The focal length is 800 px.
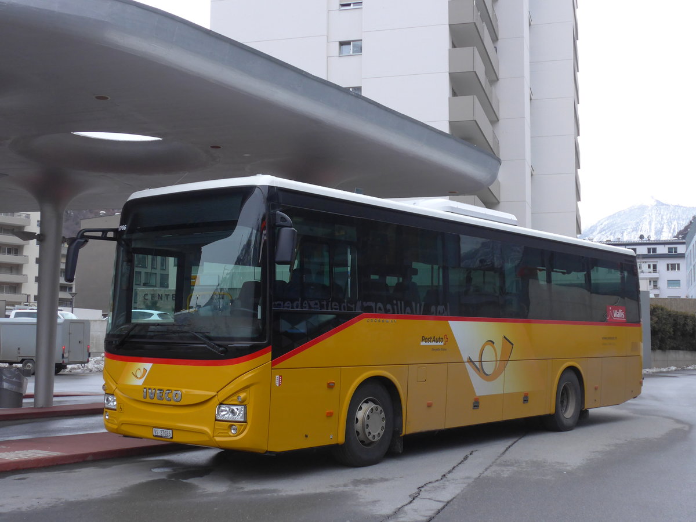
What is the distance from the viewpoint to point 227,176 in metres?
17.5

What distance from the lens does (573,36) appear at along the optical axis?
56.0 m

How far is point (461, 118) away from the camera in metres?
36.2

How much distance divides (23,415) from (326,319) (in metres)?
8.31

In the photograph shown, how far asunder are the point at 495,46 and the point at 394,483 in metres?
42.2

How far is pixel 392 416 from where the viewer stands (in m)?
10.0

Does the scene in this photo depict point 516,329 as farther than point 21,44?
Yes

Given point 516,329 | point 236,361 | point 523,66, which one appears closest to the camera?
point 236,361

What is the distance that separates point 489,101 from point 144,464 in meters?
35.4

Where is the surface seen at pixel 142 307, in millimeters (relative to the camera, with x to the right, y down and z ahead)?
(-2353, 534, 9125)

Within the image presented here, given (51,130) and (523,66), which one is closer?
(51,130)

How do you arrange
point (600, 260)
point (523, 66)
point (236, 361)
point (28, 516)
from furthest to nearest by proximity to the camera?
point (523, 66) > point (600, 260) > point (236, 361) > point (28, 516)

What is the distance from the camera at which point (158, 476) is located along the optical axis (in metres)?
8.88

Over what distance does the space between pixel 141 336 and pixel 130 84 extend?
13.5ft

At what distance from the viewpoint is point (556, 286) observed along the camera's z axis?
1341 cm

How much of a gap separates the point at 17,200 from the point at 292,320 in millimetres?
13863

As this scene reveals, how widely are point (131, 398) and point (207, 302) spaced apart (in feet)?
5.16

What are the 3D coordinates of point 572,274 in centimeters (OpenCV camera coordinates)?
(392, 24, 1392)

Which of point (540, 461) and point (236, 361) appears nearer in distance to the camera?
point (236, 361)

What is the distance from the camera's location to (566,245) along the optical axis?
13852 mm

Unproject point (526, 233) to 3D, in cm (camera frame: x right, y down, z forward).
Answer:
(289, -44, 1288)

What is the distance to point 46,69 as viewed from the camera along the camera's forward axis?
35.1 feet

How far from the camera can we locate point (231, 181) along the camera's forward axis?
884cm
